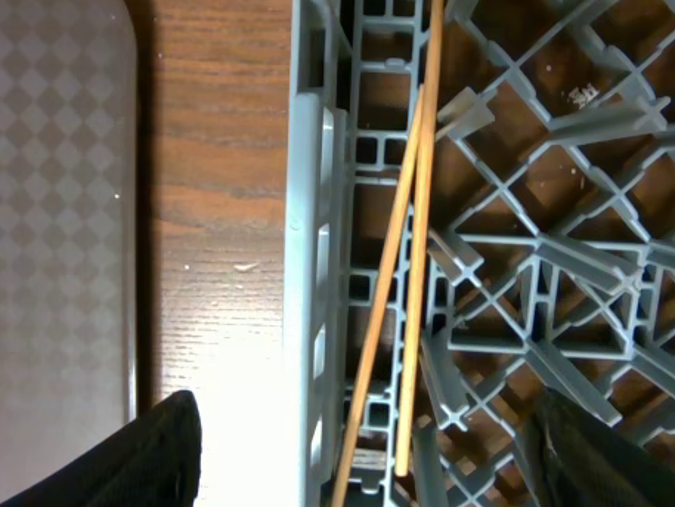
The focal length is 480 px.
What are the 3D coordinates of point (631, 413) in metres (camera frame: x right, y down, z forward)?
(0.161, 0.087, 0.254)

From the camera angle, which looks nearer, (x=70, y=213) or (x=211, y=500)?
(x=70, y=213)

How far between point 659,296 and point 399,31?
18.3cm

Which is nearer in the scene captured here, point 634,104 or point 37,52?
point 634,104

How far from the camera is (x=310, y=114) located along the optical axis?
0.146 meters

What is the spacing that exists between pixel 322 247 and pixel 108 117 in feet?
0.514

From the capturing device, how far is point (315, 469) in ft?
0.610

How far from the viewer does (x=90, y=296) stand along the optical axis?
0.885 feet

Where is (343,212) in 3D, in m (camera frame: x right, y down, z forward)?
(0.003, -0.018, 0.211)

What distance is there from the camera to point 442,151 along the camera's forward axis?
236mm

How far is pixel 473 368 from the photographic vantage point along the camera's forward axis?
0.821 ft

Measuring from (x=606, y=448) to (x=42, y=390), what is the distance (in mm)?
302

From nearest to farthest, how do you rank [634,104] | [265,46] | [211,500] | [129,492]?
[129,492] → [634,104] → [265,46] → [211,500]

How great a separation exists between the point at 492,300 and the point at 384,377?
69mm

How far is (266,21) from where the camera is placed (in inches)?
9.45

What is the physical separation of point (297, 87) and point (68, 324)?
20.9 centimetres

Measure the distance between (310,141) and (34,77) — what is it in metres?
0.191

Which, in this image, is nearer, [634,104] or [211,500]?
[634,104]

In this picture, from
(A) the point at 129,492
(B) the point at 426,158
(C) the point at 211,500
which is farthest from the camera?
(C) the point at 211,500

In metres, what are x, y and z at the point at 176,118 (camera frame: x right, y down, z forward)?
(-0.083, -0.070, 0.252)

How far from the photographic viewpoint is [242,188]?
255 millimetres

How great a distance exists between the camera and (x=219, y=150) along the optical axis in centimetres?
25.3

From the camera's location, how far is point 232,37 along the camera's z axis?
0.796 ft
